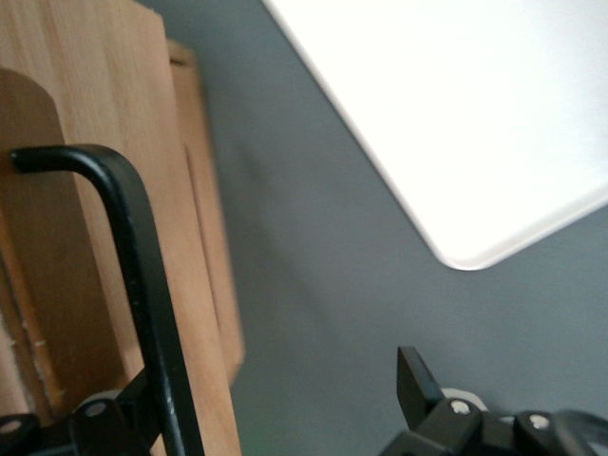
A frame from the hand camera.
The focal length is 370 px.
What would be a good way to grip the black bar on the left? Close the jaws around its long straight section
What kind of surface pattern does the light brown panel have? Wood grain
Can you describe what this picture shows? A tilted close-up shows a curved black bar in front of light wooden panels, with a grey surface, a bright white panel with a rounded corner, and black gripper parts along the bottom.
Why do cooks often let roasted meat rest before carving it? Resting helps the meat hold on to its juices when it is cut.
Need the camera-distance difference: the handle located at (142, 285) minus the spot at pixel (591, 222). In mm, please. -241 mm
